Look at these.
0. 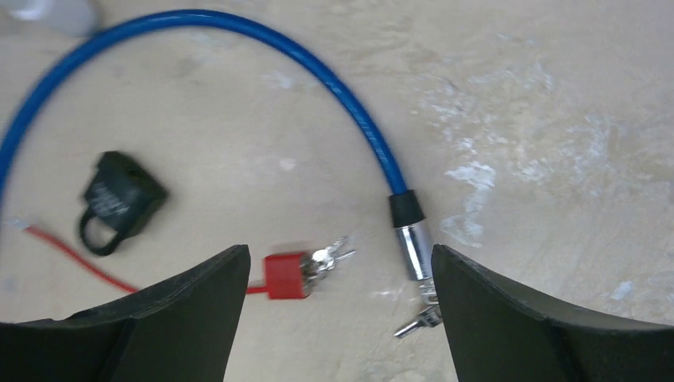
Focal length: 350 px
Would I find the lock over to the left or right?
Left
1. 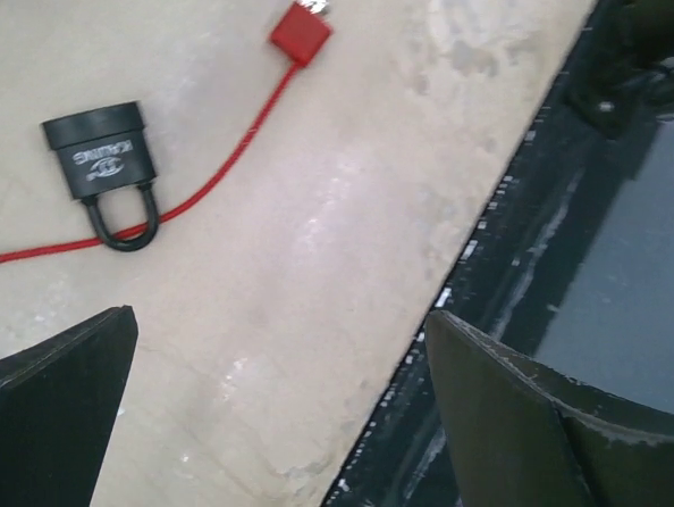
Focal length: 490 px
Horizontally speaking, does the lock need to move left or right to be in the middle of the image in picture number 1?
Right
